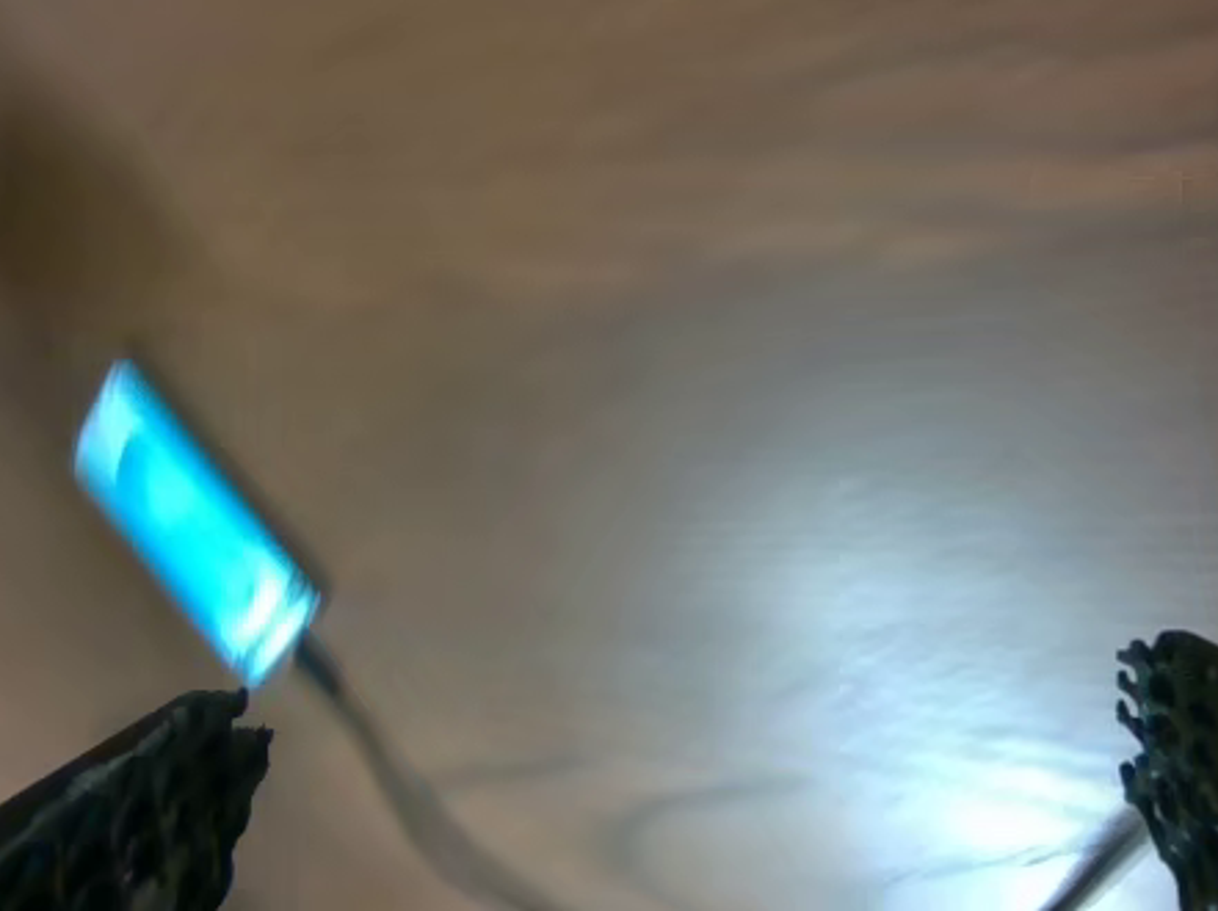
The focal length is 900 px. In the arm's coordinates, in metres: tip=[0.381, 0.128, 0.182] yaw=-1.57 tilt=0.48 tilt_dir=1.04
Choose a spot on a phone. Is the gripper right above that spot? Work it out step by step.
Phone: pixel (175, 506)
Where the gripper would land: (919, 415)
Offset right in the picture: about -0.320 m
Offset up in the picture: about -0.070 m
Picture right, in the arm's axes = (cos(yaw), sin(yaw)) = (cos(-1.57), sin(-1.57)) = (0.001, -1.000)
Picture up, in the arm's axes = (-sin(yaw), cos(yaw)) = (1.000, 0.001)
Move = offset right * picture right + offset up * picture up = -0.320 * (0.001, -1.000) + (-0.070) * (1.000, 0.001) = (-0.070, 0.320) m
Goal = tip + move = (0.381, 0.128) + (-0.070, 0.320) = (0.311, 0.448) m
Length of the move = sqrt((-0.070)^2 + 0.320^2) = 0.328 m
Lined up (within 0.02 m)? 0.328 >= 0.02, so no
